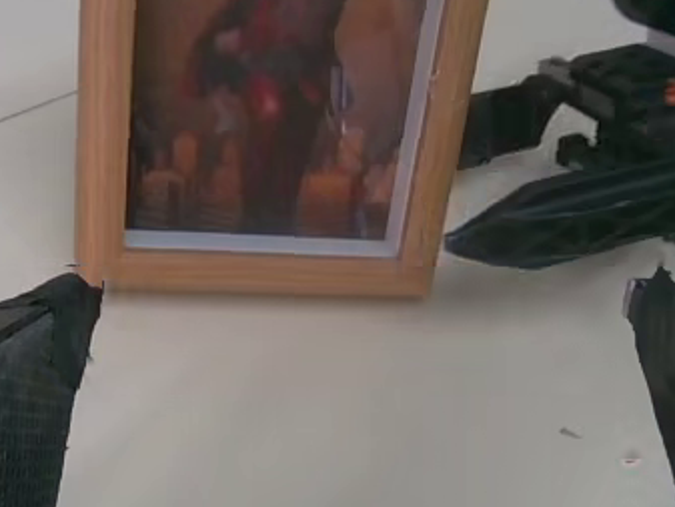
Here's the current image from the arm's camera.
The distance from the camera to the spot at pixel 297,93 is 0.25 m.
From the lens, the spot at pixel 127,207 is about 0.25 m away.
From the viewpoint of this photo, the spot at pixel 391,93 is 0.25 m away.
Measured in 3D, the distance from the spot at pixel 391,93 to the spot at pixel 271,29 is 0.04 m.
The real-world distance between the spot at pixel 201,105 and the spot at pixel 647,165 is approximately 0.15 m.
